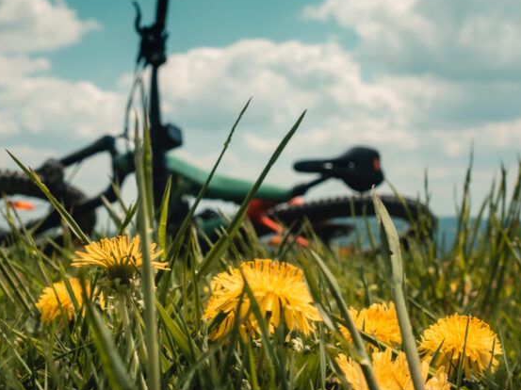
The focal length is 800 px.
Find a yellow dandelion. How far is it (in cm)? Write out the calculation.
Location: (268, 295)
Endpoints: (209, 299), (311, 299)
Size in the image = 311 − 209 = 102 px
Physical size ≈ 4.4 cm
Distance from the camera = focal length × physical size / size in the image = 800 × 4.4 / 102 = 34.5 cm
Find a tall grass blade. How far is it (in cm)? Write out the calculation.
Location: (245, 206)
Endpoints: (200, 278), (303, 110)
Size in the image = √((303 − 200)² + (278 − 110)²) = 197 px
Physical size ≈ 8.6 cm
Distance from the camera = focal length × physical size / size in the image = 800 × 8.6 / 197 = 34.9 cm
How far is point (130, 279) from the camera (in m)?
0.344
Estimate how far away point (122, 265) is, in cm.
34.4
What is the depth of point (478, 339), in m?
0.363
